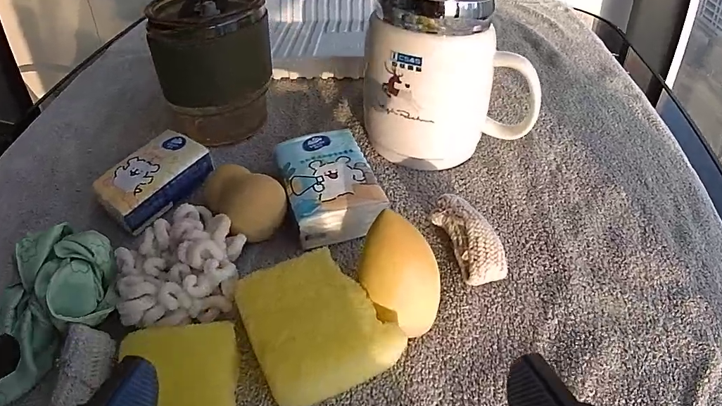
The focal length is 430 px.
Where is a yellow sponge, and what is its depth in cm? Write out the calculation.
Location: (317, 336)
Edges: (254, 352), (370, 301)
Span in pixels = sqrt((370 - 254)**2 + (352 - 301)**2) = 127 px
Actual span ~ 5.7 cm
Depth = focal length * actual span / span in pixels = 430 * 5.7 / 127 = 19.3 cm
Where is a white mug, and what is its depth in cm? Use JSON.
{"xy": [426, 91], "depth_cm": 24.4}
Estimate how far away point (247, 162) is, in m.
0.305
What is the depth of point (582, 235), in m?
0.243
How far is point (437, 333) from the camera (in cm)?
20.9
